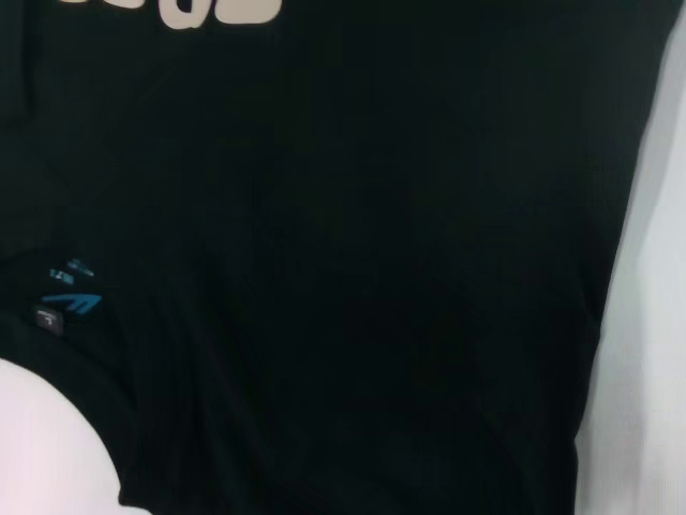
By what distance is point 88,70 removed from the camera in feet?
1.083

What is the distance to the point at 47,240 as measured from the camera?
33.5 centimetres

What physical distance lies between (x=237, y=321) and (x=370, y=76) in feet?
0.381

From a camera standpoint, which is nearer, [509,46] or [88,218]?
[509,46]

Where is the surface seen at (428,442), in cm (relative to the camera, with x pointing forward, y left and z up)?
(24.1, -2.9, -6.8)

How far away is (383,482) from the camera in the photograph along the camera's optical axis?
0.249 metres

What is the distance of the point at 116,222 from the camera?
0.314 metres

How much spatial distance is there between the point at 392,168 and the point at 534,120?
2.15 inches

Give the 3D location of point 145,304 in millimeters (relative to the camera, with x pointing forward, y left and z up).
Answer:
(304, 95, -21)

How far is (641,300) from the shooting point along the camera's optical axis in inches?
8.18

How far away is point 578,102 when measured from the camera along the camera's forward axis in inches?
8.57

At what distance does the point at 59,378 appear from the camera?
1.067 ft

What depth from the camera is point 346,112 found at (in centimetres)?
25.9

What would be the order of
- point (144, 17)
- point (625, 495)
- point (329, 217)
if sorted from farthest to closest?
point (144, 17), point (329, 217), point (625, 495)

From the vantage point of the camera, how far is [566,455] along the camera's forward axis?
8.60 inches

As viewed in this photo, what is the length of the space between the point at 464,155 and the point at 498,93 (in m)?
0.024

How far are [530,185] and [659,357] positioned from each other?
0.069 meters

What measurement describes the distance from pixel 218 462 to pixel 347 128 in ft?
0.501

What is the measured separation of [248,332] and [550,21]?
16.8 centimetres

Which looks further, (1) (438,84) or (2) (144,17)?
(2) (144,17)

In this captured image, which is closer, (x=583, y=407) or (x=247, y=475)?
(x=583, y=407)

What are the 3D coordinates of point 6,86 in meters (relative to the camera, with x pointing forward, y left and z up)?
(0.357, 0.186, 0.094)

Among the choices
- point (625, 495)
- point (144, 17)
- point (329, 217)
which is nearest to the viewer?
point (625, 495)
